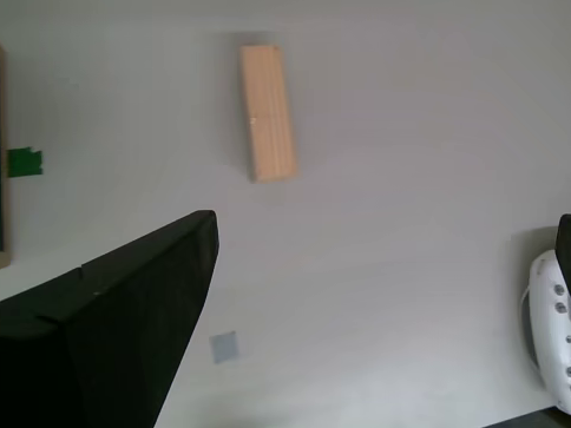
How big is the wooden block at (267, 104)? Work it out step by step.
Real size ~ 12.6 cm
Endpoints: (260, 45), (277, 180)
Size in pixels = sqrt((277 - 260)**2 + (180 - 45)**2) = 136 px
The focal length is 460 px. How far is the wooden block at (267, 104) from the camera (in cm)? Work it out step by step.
Distance = focal length * real size / size in pixels = 460 * 12.6 / 136 = 42.6 cm
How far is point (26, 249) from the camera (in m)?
0.41
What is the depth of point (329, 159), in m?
0.49
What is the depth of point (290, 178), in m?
0.48
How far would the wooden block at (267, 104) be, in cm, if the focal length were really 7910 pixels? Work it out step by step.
Distance = focal length * real size / size in pixels = 7910 * 12.6 / 136 = 732.8 cm
